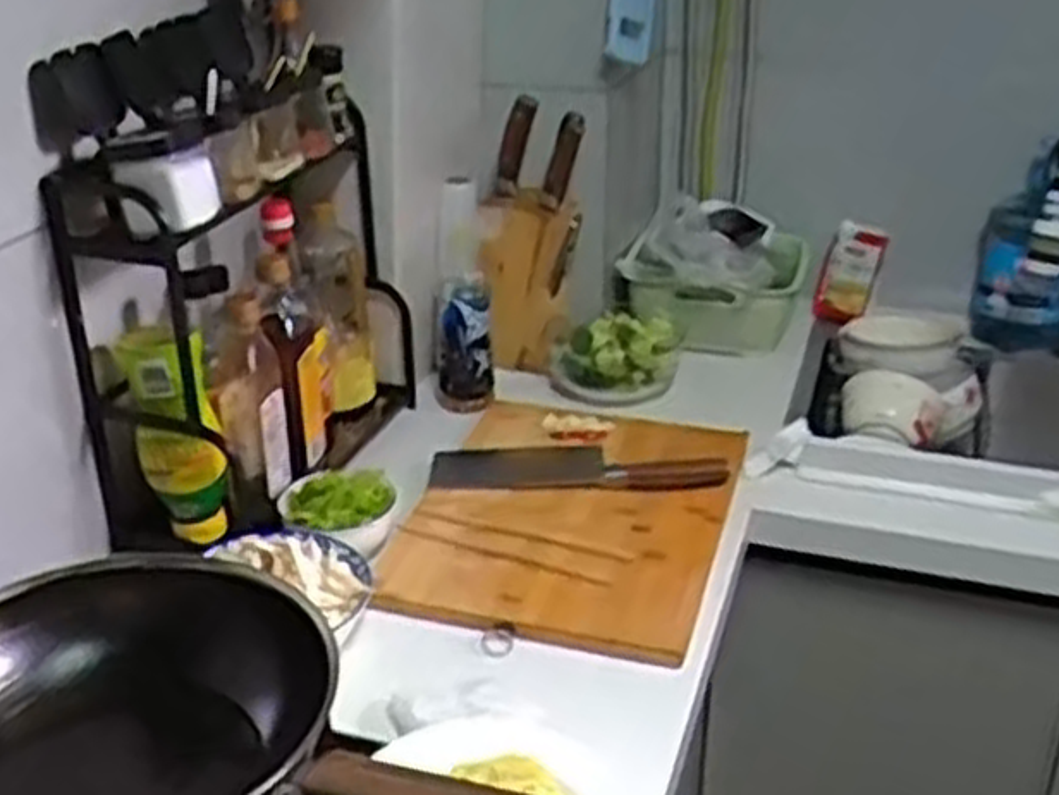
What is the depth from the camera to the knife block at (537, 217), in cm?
142.6
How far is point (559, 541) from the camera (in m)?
1.215
